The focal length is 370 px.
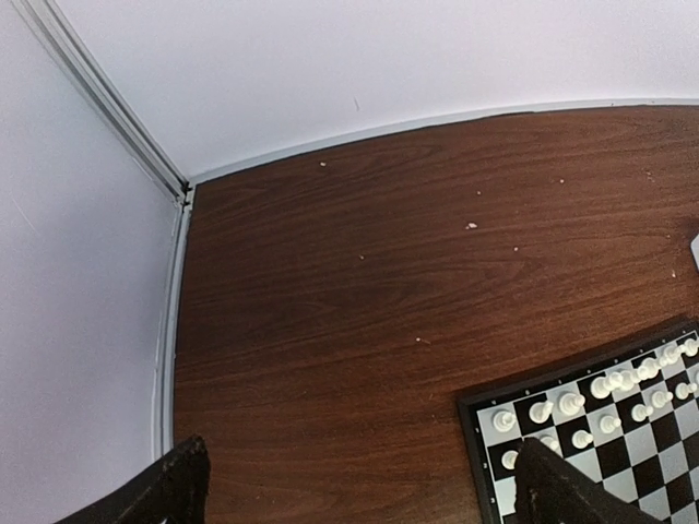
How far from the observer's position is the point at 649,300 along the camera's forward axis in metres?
0.309

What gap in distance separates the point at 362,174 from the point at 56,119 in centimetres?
38.8

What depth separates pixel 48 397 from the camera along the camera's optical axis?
0.240 m

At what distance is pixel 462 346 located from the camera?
33.4cm

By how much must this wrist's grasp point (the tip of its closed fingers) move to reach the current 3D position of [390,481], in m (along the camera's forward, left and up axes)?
(0.196, -0.026, -0.131)

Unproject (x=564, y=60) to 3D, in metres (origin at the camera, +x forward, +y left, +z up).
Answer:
(0.413, -0.294, 0.306)

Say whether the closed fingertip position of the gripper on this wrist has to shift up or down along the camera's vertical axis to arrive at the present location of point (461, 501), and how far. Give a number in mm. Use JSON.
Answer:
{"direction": "down", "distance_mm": 145}

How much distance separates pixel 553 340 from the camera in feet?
1.042

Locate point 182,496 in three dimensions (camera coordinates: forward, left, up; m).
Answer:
(0.076, 0.046, -0.058)

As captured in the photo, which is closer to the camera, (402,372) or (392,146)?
(402,372)

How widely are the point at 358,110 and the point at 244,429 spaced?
428 millimetres

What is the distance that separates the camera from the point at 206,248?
17.71 inches

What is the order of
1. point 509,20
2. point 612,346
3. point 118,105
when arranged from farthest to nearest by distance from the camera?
point 118,105 → point 509,20 → point 612,346

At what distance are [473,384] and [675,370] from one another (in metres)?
0.210

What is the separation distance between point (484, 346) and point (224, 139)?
0.446 m

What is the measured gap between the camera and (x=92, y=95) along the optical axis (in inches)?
13.85

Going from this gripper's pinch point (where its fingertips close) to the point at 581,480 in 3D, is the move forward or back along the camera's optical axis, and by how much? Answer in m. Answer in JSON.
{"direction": "back", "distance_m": 0.029}

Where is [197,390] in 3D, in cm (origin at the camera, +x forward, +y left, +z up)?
(36.3, 17.8, -12.8)

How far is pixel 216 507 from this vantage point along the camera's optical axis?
0.299m

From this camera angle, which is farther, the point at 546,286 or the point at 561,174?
the point at 561,174

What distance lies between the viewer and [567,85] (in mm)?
450

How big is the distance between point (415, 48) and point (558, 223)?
0.908 ft

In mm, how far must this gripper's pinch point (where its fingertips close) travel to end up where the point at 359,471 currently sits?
240

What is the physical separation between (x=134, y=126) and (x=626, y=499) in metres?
0.716

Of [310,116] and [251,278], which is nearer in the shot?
[251,278]

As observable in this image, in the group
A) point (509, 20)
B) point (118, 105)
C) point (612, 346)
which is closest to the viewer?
point (612, 346)

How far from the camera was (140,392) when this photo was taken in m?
0.370
